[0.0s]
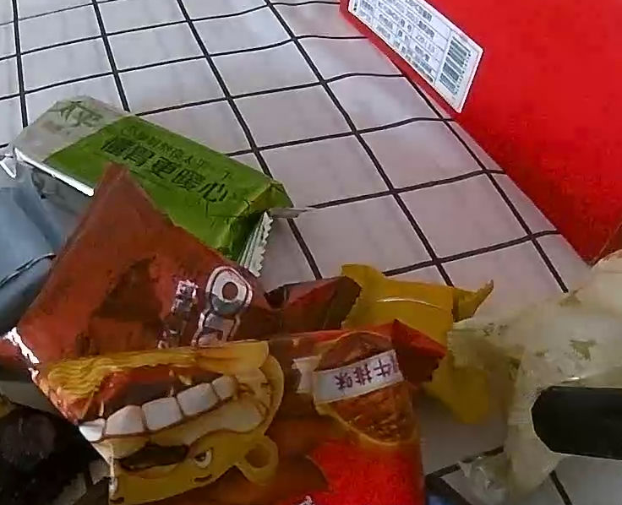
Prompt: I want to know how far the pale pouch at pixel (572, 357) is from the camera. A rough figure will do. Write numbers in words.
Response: Six inches

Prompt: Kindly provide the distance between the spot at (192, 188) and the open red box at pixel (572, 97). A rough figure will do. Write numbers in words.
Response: Six inches

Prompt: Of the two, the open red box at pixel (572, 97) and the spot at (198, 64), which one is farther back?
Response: The spot at (198, 64)

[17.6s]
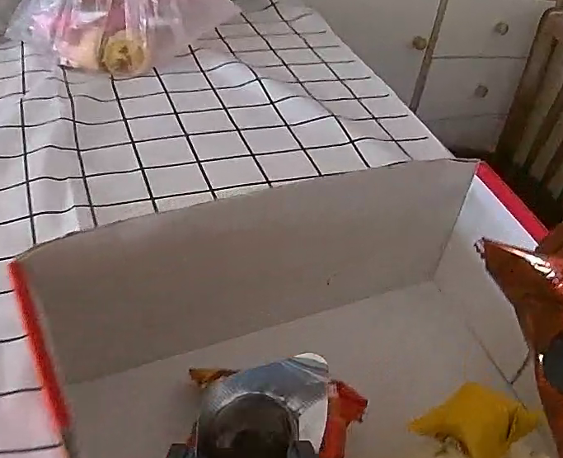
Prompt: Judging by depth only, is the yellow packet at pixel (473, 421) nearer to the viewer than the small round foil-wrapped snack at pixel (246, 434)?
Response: No

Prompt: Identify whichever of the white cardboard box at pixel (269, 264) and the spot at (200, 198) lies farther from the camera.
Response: The spot at (200, 198)

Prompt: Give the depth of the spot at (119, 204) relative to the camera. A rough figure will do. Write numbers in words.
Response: Eighteen inches

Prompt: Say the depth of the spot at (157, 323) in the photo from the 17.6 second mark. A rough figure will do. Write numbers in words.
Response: Thirteen inches

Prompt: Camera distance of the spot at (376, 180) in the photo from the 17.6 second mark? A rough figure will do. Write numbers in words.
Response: Thirteen inches

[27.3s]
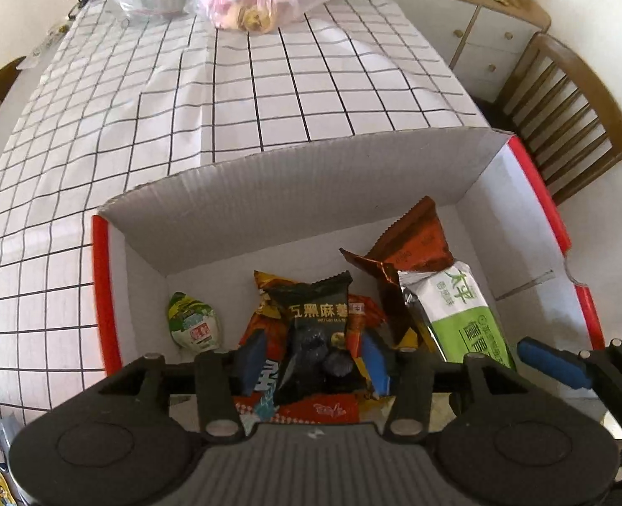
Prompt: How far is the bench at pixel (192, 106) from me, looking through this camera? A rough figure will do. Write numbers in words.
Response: Twelve inches

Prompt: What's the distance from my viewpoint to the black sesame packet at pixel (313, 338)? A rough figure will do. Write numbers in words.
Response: Seven inches

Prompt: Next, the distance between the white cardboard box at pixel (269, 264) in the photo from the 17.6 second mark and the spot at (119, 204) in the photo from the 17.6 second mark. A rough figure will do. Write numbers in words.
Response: Six inches

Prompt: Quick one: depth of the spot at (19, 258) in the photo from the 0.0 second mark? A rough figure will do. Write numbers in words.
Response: Seven inches

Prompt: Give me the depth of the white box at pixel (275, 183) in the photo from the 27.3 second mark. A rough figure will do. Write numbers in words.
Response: Seven inches

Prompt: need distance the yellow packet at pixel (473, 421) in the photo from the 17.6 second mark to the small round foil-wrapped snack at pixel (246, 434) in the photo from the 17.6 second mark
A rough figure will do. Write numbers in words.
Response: Seven inches

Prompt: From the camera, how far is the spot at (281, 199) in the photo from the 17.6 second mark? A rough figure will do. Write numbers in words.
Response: Thirteen inches

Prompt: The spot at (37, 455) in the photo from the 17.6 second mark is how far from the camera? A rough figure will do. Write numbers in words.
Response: Twelve inches

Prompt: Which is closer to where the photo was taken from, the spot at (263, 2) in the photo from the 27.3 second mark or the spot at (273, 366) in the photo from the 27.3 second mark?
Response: The spot at (273, 366) in the photo from the 27.3 second mark

